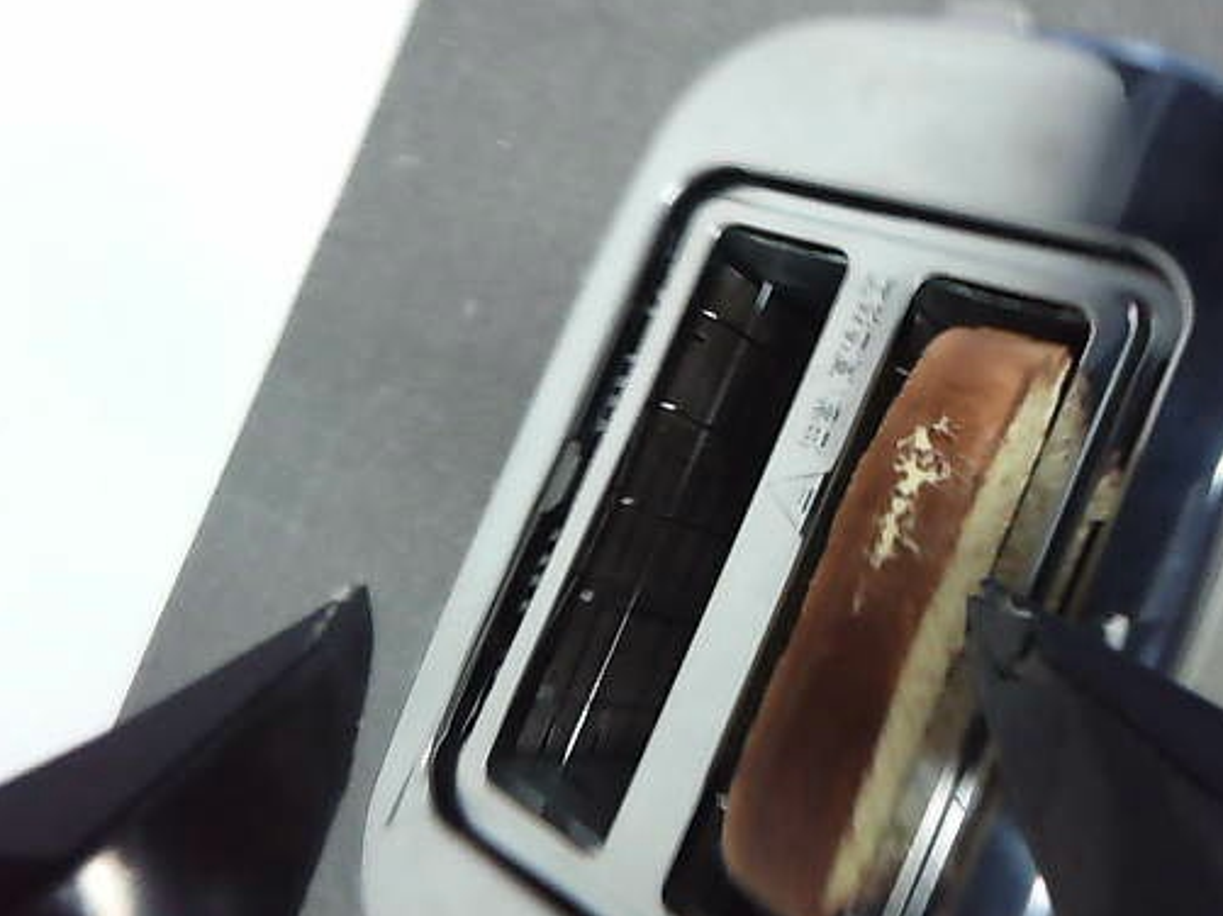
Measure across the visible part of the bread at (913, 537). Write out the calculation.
Actual span ≈ 9.9 cm
Edge pixels: (773, 914), (991, 329)
Span in pixels = √((991 - 773)² + (914 - 329)²) = 624 px
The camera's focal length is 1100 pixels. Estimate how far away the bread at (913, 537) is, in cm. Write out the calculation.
Depth = focal length × actual span / span in pixels = 1100 × 9.9 / 624 = 17.5 cm
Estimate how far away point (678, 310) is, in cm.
27.2
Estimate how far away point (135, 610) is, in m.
0.580
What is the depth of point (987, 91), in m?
0.238
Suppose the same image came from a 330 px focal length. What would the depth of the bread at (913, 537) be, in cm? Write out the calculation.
Depth = focal length × actual span / span in pixels = 330 × 9.9 / 624 = 5.2 cm
